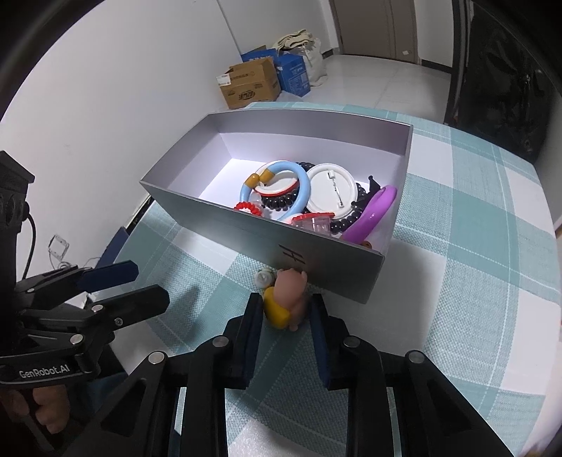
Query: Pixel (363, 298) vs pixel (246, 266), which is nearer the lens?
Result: pixel (363, 298)
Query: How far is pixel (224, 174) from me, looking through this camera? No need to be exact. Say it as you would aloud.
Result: two hundred twelve millimetres
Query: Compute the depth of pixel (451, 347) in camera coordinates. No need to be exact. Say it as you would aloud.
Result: ninety millimetres
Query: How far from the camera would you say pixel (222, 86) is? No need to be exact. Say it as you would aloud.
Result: eight hundred forty-three millimetres
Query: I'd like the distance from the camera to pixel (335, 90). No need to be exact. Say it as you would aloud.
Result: one thousand one hundred twelve millimetres
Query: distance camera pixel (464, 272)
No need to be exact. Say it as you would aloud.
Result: one hundred nine millimetres
